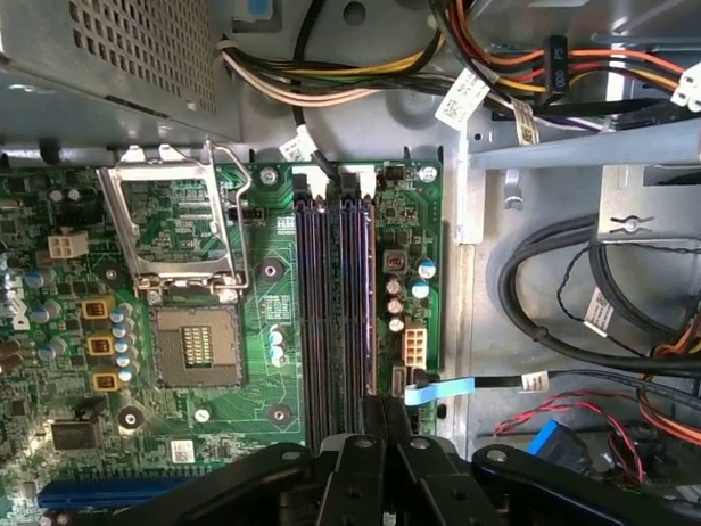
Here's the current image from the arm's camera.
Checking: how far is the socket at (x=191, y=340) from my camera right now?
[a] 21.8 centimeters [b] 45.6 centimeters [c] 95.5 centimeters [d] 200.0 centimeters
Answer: a
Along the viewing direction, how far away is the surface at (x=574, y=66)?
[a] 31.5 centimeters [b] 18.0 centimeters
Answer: b
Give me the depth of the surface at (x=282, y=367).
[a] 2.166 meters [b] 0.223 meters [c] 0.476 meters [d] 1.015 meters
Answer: b
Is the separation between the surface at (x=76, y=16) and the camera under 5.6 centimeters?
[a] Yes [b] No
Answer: b
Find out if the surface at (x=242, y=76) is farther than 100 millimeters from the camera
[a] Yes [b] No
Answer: a
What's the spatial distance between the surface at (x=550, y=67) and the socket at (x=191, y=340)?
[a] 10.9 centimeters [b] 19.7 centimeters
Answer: b
